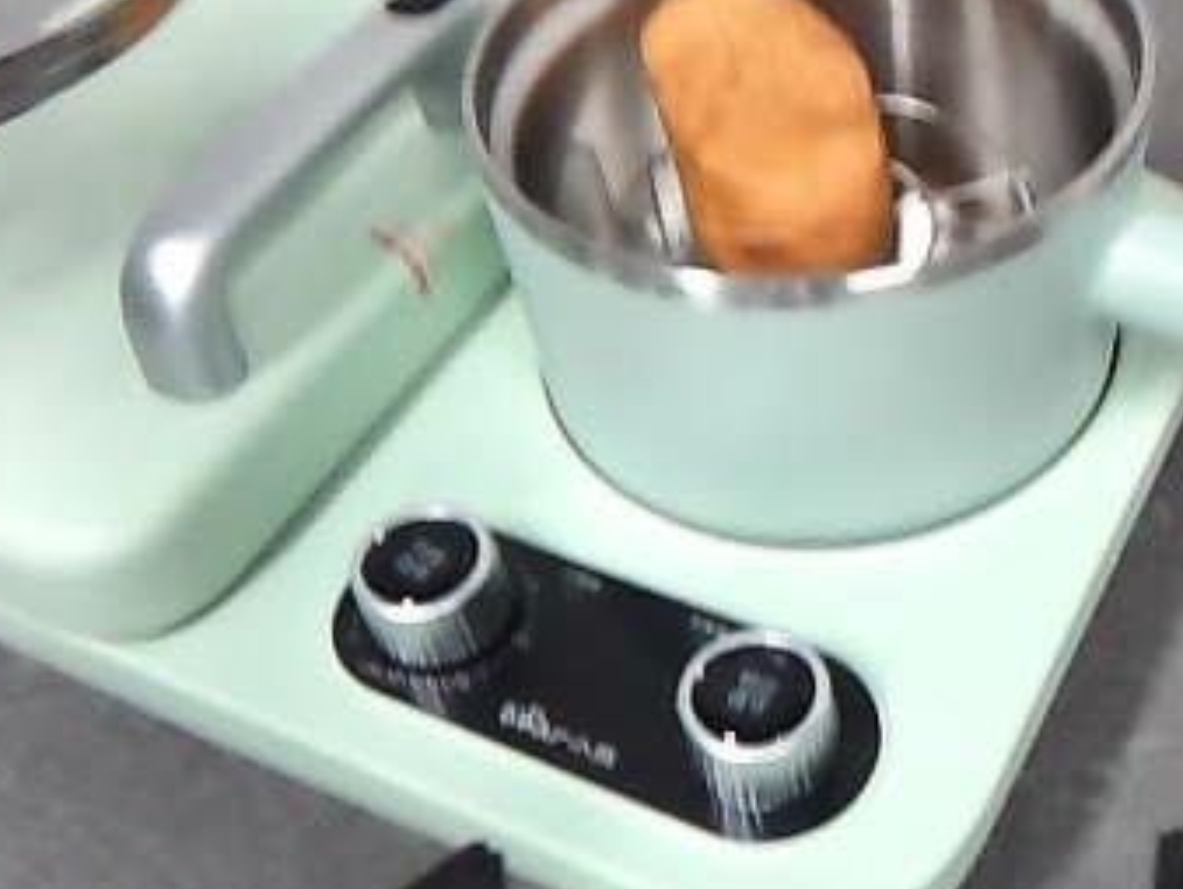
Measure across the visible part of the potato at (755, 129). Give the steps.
True size ≈ 4.8 cm
Opposite edges: (673, 155), (874, 93)
Size in pixels = √((874 - 673)² + (155 - 93)²) = 210 px
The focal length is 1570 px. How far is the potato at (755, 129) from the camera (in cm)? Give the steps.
Distance = focal length · true size / size in pixels = 1570 · 4.8 / 210 = 35.9 cm
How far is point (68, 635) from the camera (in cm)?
37.4
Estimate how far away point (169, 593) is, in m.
0.365
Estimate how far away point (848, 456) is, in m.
0.352
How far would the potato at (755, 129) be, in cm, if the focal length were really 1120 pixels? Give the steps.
Distance = focal length · true size / size in pixels = 1120 · 4.8 / 210 = 25.6 cm
